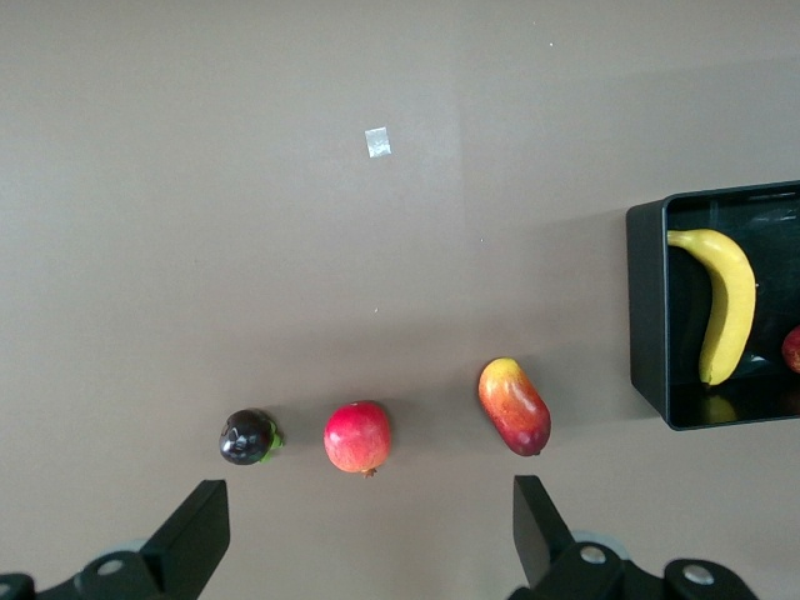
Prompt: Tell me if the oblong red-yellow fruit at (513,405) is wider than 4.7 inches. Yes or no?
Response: No

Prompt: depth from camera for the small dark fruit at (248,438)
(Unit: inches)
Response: 21 inches

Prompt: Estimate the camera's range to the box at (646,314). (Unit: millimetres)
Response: 525 millimetres

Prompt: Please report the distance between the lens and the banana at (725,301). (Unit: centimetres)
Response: 54 centimetres

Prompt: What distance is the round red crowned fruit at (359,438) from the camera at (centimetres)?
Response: 53 centimetres

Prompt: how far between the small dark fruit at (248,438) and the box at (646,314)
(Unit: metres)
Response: 0.46 metres

